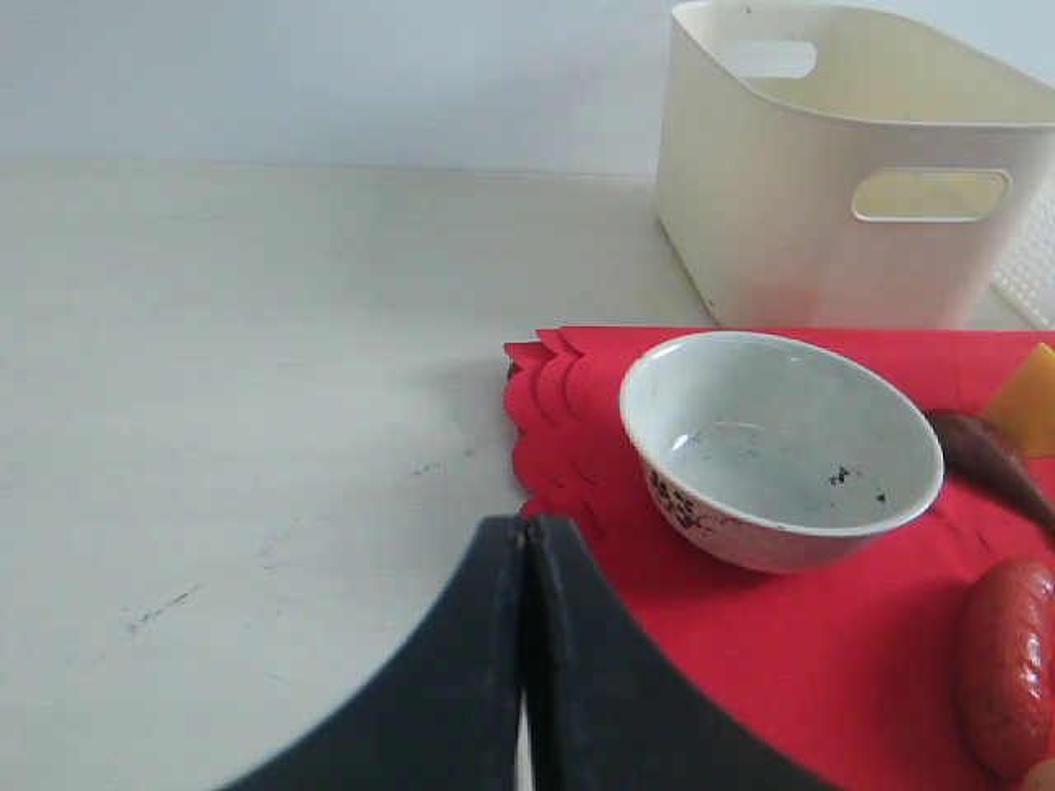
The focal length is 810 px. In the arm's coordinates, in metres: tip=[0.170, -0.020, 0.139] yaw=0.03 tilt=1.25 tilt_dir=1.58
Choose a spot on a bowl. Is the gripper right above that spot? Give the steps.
Bowl: at (782, 452)
Going straight down, the gripper lands: below the picture
Offset right in the picture: about 0.124 m
Offset up in the picture: about 0.188 m
Picture right, in the arm's axes = (cos(yaw), sin(yaw)) = (cos(0.03), sin(0.03)) = (1.000, 0.030)
Picture up, in the arm's axes = (-sin(yaw), cos(yaw)) = (-0.030, 1.000)
Move = offset right * picture right + offset up * picture up = 0.124 * (1.000, 0.030) + 0.188 * (-0.030, 1.000) = (0.118, 0.192) m
Goal = tip + move = (0.170, -0.020) + (0.118, 0.192) = (0.288, 0.172) m
Length of the move = sqrt(0.118^2 + 0.192^2) = 0.225 m
Lined up (within 0.02 m)? 0.225 >= 0.02, so no
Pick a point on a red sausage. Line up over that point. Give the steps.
Red sausage: at (1006, 643)
Going straight down, the gripper lands: below the picture
Offset right in the picture: about 0.167 m
Offset up in the picture: about 0.080 m
Picture right, in the arm's axes = (cos(yaw), sin(yaw)) = (cos(0.03), sin(0.03)) = (1.000, 0.030)
Picture up, in the arm's axes = (-sin(yaw), cos(yaw)) = (-0.030, 1.000)
Move = offset right * picture right + offset up * picture up = 0.167 * (1.000, 0.030) + 0.080 * (-0.030, 1.000) = (0.165, 0.085) m
Goal = tip + move = (0.170, -0.020) + (0.165, 0.085) = (0.335, 0.065) m
Length of the move = sqrt(0.165^2 + 0.085^2) = 0.186 m
Lined up before moving (within 0.02 m)? 0.186 >= 0.02, so no
